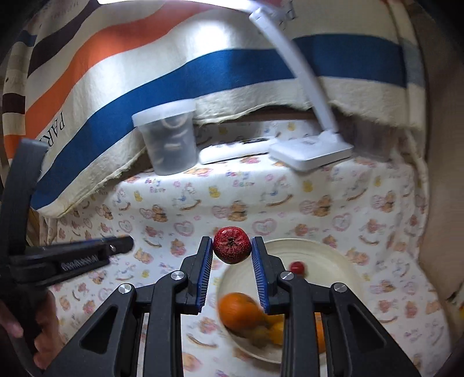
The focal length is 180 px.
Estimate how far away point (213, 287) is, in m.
0.236
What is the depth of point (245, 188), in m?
0.242
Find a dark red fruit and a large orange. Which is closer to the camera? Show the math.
Dark red fruit: at (231, 244), depth ~ 11.6 cm
Large orange: at (239, 312), depth ~ 15.6 cm
Depths: 11.6 < 15.6
Closer to the camera: dark red fruit
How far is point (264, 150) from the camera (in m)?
0.276
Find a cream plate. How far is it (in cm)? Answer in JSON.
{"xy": [326, 267], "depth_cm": 22.2}
